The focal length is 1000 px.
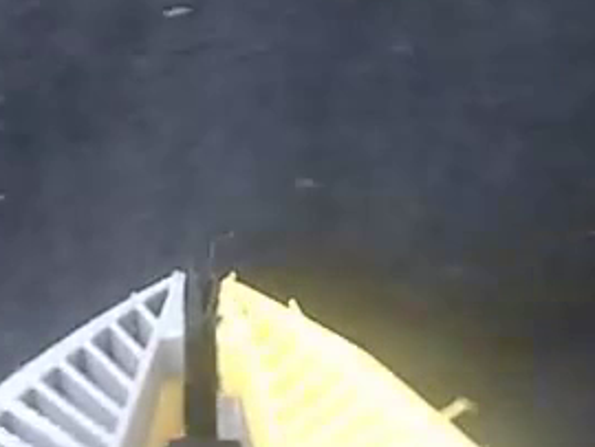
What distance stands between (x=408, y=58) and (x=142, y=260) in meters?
0.05

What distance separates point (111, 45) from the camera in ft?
0.45

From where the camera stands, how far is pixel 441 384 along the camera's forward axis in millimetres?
136

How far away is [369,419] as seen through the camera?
100mm

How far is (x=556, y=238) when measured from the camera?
135 millimetres

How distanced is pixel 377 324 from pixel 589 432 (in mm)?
31

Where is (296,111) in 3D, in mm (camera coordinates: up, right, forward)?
(15, 0, 136)

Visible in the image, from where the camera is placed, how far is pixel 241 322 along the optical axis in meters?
0.12

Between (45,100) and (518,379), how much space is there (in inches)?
2.94

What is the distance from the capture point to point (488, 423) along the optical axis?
135 millimetres

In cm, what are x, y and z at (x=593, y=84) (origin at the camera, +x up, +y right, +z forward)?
(1.9, 4.0, 13.5)

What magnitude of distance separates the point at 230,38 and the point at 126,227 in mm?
30

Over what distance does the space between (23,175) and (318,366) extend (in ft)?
0.18

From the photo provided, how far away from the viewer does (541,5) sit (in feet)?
0.44

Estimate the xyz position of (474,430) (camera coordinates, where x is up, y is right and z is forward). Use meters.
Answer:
(-0.027, 0.024, 0.136)

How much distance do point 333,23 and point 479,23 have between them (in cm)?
2.0

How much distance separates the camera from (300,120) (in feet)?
0.45

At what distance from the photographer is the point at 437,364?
0.445 feet
